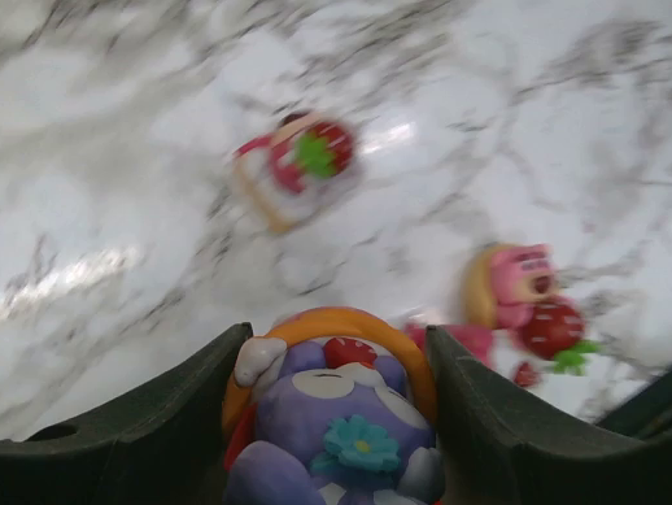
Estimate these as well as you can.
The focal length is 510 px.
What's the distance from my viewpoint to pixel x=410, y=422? 9.4 cm
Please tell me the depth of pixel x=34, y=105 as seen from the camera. 22.4 cm
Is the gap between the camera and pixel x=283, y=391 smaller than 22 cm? yep
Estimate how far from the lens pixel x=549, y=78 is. 30.6 cm
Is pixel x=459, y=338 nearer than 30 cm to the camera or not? yep
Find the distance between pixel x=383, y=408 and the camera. 9.5 cm
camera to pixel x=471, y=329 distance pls 23.0 cm
